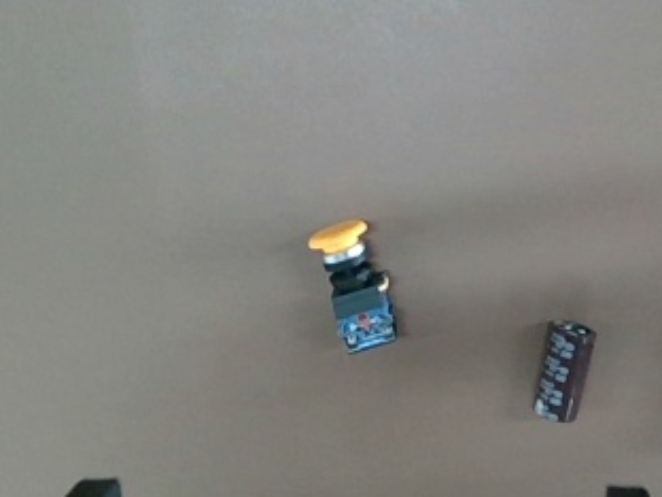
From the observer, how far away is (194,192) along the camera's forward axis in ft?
1.818

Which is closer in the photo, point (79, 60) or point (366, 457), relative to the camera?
point (79, 60)

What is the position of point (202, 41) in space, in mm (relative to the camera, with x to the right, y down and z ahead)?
(-81, -133, 531)

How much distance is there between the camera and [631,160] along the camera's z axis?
1.687 ft

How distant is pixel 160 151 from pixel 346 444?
236mm

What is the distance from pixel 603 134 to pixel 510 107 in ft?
0.208

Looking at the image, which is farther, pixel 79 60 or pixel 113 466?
pixel 113 466

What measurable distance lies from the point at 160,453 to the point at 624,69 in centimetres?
41.0

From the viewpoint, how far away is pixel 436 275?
0.547 meters

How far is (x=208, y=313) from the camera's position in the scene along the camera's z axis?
0.572 m

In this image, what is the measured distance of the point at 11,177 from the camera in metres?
0.567

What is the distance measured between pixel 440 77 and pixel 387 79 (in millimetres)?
34

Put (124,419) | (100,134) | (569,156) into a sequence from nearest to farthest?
(569,156) < (100,134) < (124,419)

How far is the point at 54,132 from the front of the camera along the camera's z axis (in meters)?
0.557

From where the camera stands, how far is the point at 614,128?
51.1 cm

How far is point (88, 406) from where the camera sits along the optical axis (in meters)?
0.597

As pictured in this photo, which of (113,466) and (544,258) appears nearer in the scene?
(544,258)

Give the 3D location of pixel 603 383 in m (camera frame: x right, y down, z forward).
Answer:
(0.187, 0.092, 0.549)

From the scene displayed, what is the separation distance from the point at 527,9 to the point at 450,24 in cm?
4.9

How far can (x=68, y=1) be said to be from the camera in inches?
21.11

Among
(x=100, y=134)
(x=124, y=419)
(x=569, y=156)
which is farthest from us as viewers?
(x=124, y=419)

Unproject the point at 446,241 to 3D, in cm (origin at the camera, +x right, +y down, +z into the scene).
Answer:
(7.7, -0.5, 54.1)

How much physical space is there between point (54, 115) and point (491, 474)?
381 mm
